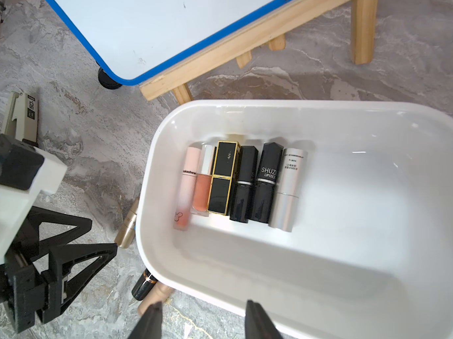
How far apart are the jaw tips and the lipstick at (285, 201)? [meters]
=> 0.139 m.
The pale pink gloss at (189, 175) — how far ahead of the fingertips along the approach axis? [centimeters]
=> 17.6 cm.
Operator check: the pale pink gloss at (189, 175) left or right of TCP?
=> Left.
